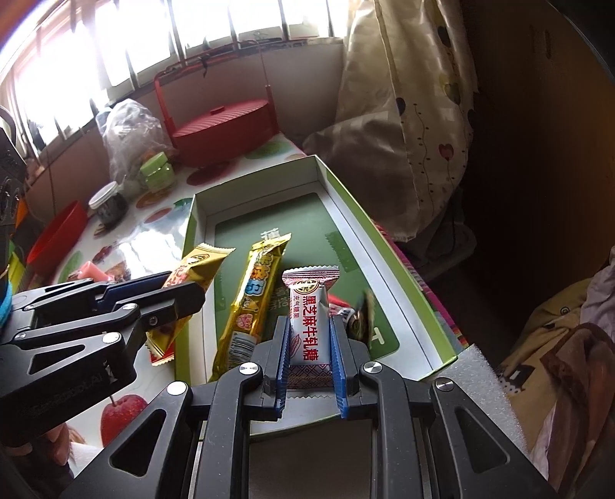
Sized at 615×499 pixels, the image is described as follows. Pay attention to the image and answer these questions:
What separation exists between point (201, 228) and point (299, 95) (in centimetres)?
52.9

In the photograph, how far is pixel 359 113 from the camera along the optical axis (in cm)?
54.4

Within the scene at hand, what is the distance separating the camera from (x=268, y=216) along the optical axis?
0.24 meters

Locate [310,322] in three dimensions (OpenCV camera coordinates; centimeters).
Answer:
(0.2, 2.9, 11.0)

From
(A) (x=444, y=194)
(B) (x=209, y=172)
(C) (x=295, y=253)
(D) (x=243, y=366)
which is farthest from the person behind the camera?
(A) (x=444, y=194)

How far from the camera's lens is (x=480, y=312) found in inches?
28.04

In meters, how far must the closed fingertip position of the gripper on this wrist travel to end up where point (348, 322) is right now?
0.02

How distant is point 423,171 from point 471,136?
0.558 feet

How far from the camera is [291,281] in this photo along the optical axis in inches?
5.07

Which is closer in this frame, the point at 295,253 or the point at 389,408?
the point at 389,408

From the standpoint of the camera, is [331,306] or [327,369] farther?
[331,306]

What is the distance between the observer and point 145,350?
0.16 meters

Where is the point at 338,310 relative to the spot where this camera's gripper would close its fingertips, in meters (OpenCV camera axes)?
(0.017, -0.007, 0.006)

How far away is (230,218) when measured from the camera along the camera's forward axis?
25.2cm

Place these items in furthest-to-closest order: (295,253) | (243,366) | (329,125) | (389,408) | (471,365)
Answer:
(329,125) → (295,253) → (471,365) → (243,366) → (389,408)

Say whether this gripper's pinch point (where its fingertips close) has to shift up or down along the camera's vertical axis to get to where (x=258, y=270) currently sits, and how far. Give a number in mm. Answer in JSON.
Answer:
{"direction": "up", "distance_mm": 29}

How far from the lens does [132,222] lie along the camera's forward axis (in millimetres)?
304

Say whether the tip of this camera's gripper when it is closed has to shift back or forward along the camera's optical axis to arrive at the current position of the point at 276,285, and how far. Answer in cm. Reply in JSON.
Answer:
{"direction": "forward", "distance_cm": 5.0}

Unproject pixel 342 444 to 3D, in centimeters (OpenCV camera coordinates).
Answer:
(2.0, 10.2, 10.1)

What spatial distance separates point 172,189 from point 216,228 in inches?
7.46

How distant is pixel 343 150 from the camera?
526mm

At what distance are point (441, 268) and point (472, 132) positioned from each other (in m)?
0.37

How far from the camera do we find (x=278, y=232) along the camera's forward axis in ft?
0.73

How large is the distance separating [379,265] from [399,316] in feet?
0.14

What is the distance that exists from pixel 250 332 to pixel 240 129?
1.195 ft

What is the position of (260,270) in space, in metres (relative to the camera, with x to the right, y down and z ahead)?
(-0.033, 0.007, 0.165)

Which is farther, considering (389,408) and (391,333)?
(391,333)
